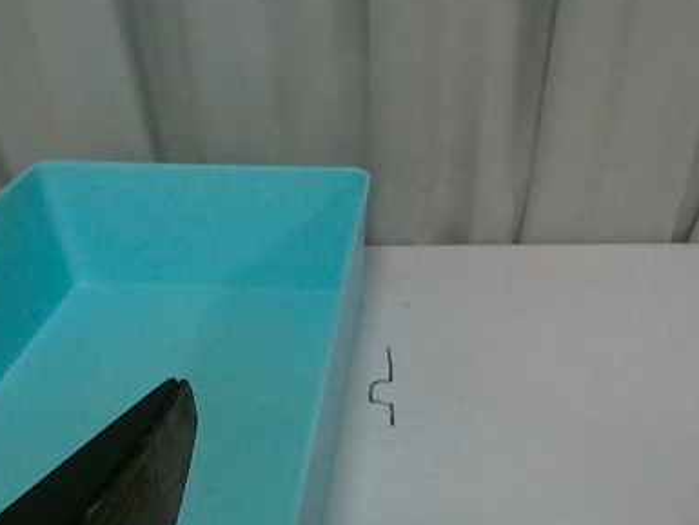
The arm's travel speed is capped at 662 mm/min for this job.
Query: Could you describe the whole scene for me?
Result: A turquoise, open-topped bin sits on the left of a pale, flat surface, with a dark gripper finger reaching in from the lower left. To the right of the bin there is a thin, dark, bent line on the surface. Pale grey curtain-like folds hang across the background.
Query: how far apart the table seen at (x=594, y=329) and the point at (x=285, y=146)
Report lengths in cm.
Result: 26.9
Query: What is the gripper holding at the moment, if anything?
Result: Nothing that can be seen
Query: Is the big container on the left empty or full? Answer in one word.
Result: Empty
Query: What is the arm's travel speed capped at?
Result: 662 mm/min
